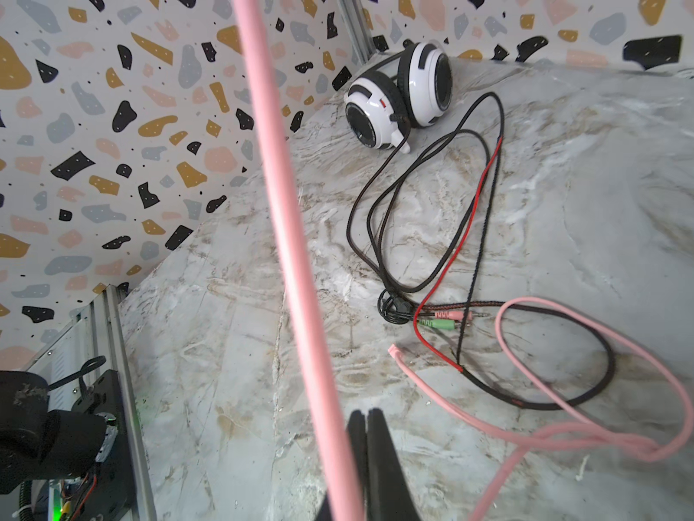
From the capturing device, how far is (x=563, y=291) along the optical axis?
0.814 feet

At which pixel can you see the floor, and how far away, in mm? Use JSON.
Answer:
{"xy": [594, 486], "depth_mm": 183}

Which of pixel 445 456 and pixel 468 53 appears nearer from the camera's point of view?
pixel 445 456

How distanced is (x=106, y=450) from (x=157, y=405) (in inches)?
2.48

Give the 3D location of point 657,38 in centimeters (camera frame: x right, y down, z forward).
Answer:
(37.3, -24.9, 32.2)

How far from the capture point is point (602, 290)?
23.5cm

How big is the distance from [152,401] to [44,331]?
362 millimetres

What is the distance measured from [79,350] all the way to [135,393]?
0.646 feet

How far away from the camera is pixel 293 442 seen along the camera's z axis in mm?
289

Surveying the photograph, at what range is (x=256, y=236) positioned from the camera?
0.485 metres

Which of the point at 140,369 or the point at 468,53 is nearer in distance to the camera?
the point at 140,369

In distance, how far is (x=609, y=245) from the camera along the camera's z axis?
9.84 inches

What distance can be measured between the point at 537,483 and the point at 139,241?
703 millimetres

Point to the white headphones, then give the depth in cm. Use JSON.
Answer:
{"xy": [397, 94], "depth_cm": 38.3}

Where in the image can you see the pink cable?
(289, 226)

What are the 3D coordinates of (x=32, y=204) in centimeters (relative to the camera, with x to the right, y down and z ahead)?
(-49.9, -8.5, 50.1)

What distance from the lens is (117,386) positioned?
0.434 meters

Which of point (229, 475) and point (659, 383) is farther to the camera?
point (229, 475)

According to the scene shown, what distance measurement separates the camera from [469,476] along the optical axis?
216mm

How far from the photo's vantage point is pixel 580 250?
258 millimetres
